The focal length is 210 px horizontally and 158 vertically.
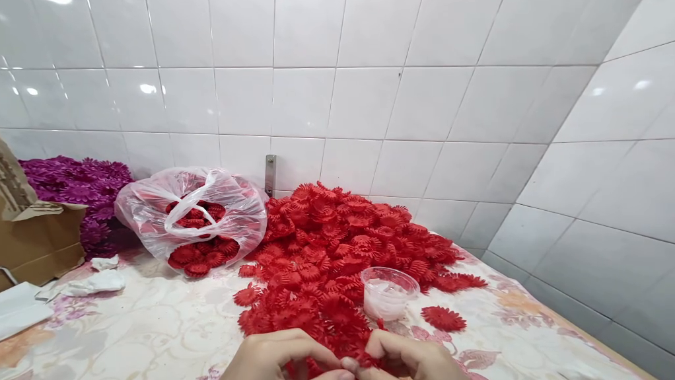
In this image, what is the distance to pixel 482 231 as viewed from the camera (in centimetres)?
76.6

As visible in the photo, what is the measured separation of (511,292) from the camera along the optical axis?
1.346 ft

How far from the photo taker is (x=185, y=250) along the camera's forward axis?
0.31 metres

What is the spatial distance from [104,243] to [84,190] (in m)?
0.15

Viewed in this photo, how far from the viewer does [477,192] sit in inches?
27.94

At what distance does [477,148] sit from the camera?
2.151ft

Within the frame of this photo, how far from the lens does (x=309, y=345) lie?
155mm

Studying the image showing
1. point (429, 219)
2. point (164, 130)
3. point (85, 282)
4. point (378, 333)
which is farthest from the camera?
point (429, 219)

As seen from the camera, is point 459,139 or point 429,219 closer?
point 459,139

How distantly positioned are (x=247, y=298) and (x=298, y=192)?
0.27 m

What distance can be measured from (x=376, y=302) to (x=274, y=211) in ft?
0.98

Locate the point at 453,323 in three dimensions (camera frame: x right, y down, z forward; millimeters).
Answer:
(149, 234, 297)

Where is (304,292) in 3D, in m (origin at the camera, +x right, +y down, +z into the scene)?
(-0.046, 0.195, 0.278)

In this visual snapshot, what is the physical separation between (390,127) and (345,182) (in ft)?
0.68

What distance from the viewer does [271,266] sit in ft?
1.10

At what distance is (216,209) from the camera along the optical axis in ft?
1.42

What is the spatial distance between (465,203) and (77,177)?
98.6cm

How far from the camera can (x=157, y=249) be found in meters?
0.27

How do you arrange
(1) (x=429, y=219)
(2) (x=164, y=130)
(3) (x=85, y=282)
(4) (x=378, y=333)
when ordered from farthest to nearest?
(1) (x=429, y=219)
(2) (x=164, y=130)
(3) (x=85, y=282)
(4) (x=378, y=333)

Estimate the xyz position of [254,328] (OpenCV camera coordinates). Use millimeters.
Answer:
(-93, 212, 204)

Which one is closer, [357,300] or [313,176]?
[357,300]

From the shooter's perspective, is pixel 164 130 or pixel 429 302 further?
pixel 164 130

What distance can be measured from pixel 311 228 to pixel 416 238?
212 millimetres
